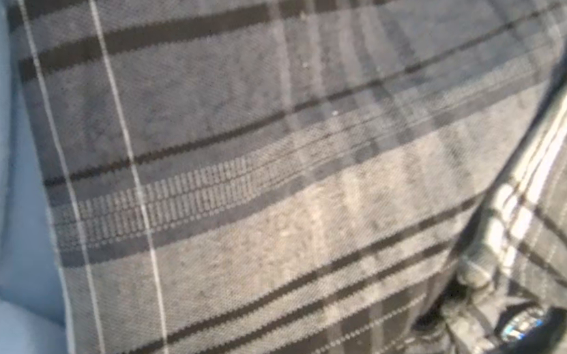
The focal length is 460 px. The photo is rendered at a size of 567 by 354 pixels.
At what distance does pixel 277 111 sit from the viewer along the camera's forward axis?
0.092 metres

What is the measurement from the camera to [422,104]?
0.373 ft

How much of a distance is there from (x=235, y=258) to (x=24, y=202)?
0.136 ft

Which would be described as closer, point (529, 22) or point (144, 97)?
point (144, 97)

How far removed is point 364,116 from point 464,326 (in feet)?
0.218

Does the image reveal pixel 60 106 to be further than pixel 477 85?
No

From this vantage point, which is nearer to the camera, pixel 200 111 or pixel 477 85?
pixel 200 111

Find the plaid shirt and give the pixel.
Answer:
(228, 103)

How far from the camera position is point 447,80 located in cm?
11.8

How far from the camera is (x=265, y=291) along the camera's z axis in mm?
95

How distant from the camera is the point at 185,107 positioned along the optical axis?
80 millimetres

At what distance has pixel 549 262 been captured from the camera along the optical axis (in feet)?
0.460

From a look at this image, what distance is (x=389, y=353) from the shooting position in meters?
0.123

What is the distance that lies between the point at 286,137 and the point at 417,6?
51 millimetres

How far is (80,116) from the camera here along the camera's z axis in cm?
7.2

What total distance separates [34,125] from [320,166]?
0.056 m

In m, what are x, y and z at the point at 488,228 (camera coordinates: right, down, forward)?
(0.047, 0.011, 0.128)

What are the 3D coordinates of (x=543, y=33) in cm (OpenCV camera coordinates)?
(6.2, -3.4, 13.4)
